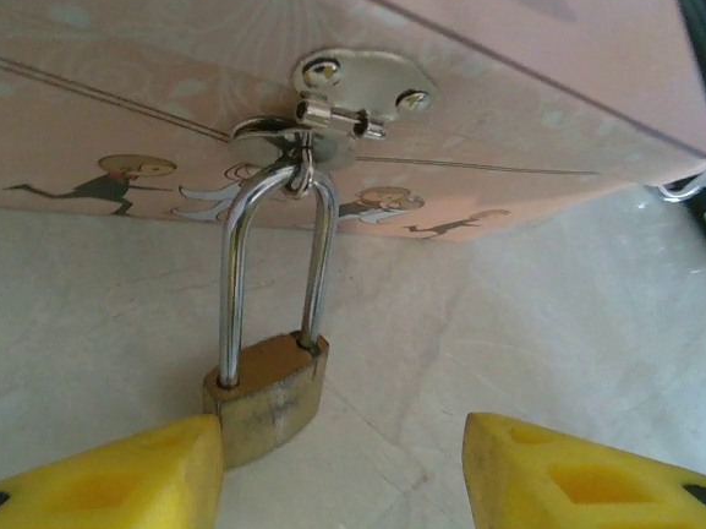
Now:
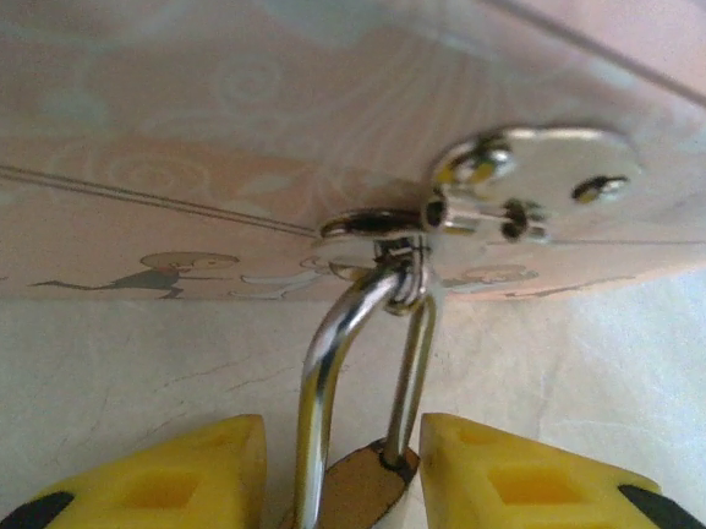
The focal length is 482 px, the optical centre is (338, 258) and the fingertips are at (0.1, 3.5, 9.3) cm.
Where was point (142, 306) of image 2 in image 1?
[98, 224]
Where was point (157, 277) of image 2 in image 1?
[111, 185]
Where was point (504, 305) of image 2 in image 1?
[413, 242]
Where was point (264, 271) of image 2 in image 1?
[198, 182]
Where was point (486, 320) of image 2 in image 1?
[396, 253]
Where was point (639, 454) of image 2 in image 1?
[528, 373]
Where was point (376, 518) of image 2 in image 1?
[287, 374]
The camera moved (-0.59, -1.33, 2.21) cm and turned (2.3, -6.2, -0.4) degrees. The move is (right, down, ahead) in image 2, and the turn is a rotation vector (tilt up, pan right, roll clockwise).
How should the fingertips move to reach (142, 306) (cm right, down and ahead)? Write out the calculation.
In image 1: (98, 224)
Lens distortion: small
Without the rotation = (98, 224) rotated by (-2.3, 6.2, 0.4) degrees = (161, 243)
Parallax in y = 243 - 306 = -63 px
Pixels from centre = 243 - 258 = -15 px
Depth = (focal length * move down - pixels from centre * move ahead) / parallax = (482 * (-1.33) - (-15) * 2.21) / (-63) = (-641.06 - (-33.15)) / (-63) = -607.91 / (-63) = 9.6 cm
Right of the camera = (x - centre x) * depth / focal length = (142 - 338) * 9.6 / 482 = -3.9 cm
Down from the camera = (y - centre y) * depth / focal length = (306 - 258) * 9.6 / 482 = 1.0 cm
Offset = (right, down, depth) - fingertips = (-3.9, 1.0, 9.6) - (0.1, 3.5, 9.3) = (-4.0, -2.5, 0.3) cm
Would closing now pinch that exact spot? no
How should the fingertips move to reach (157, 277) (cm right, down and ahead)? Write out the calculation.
In image 1: (111, 185)
Lens distortion: small
Without the rotation = (111, 185) rotated by (-2.3, 6.2, 0.4) degrees = (173, 206)
Parallax in y = 206 - 277 = -71 px
Pixels from centre = 206 - 258 = -52 px
Depth = (focal length * move down - pixels from centre * move ahead) / parallax = (482 * (-1.33) - (-52) * 2.21) / (-71) = (-641.06 - (-114.92)) / (-71) = -526.14 / (-71) = 7.4 cm
Right of the camera = (x - centre x) * depth / focal length = (157 - 338) * 7.4 / 482 = -2.8 cm
Down from the camera = (y - centre y) * depth / focal length = (277 - 258) * 7.4 / 482 = 0.3 cm
Offset = (right, down, depth) - fingertips = (-2.8, 0.3, 7.4) - (0.1, 3.5, 9.3) = (-2.9, -3.2, -1.9) cm
Would closing now pinch that exact spot? no
